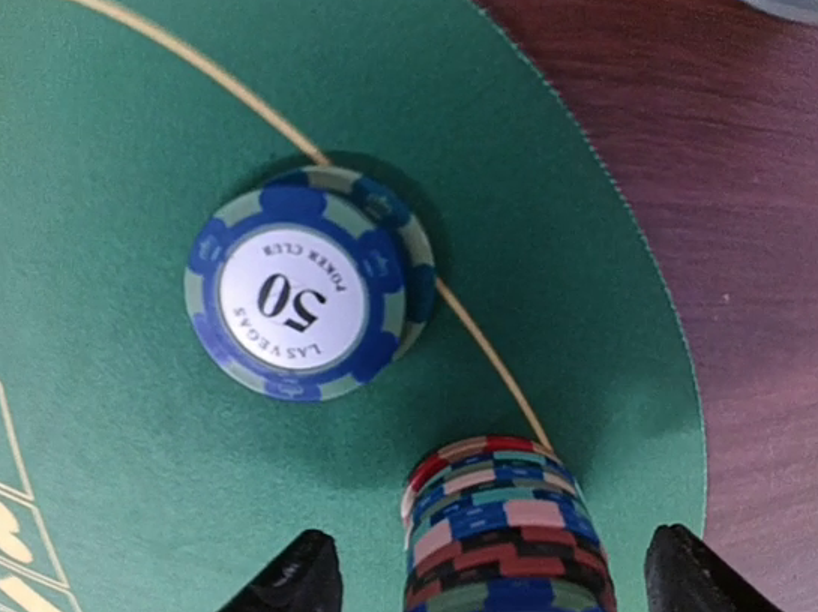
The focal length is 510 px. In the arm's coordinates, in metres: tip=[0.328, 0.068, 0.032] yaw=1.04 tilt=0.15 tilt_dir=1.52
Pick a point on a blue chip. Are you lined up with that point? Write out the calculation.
Blue chip: pixel (306, 294)
Spot straight below the gripper: (481, 492)
Gap right in the picture ≈ -0.030 m
Gap up in the picture ≈ 0.054 m
Picture right, in the arm's axes = (cos(yaw), sin(yaw)) = (cos(1.04), sin(1.04)) = (0.506, 0.862)
Picture up, in the arm's axes = (-sin(yaw), cos(yaw)) = (-0.862, 0.506)
Move = gap right * picture right + gap up * picture up = -0.030 * (0.506, 0.862) + 0.054 * (-0.862, 0.506) = (-0.062, 0.001) m
Target = tip + move = (0.328, 0.068) + (-0.062, 0.001) = (0.266, 0.069) m
Distance to move = sqrt((-0.062)^2 + 0.001^2) = 0.062 m
Lined up (within 0.02 m)? 0.062 >= 0.02, so no
